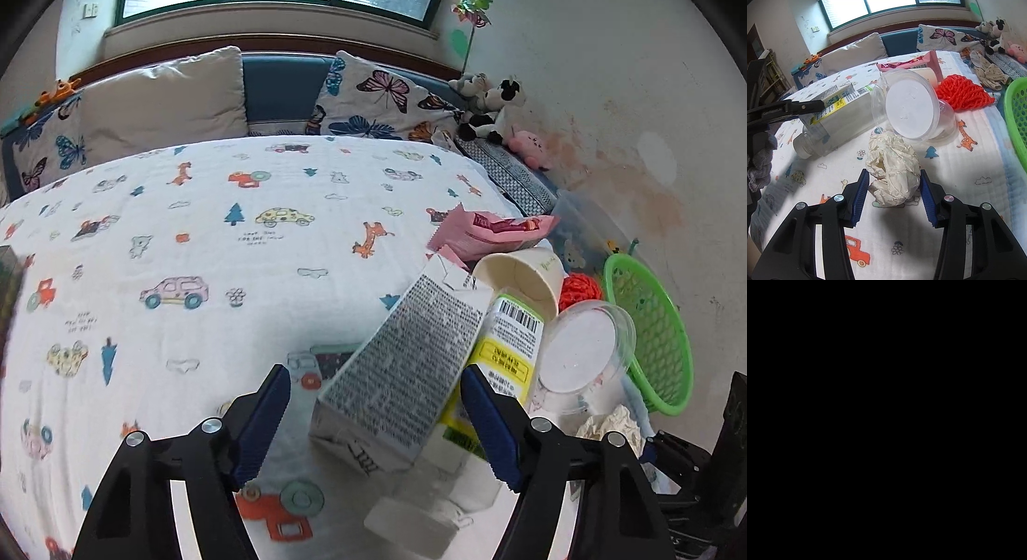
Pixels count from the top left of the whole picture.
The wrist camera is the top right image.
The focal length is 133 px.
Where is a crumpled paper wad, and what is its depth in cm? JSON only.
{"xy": [892, 167], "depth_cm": 9.3}
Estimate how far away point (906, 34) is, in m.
0.86
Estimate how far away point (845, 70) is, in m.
0.48
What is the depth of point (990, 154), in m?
0.13
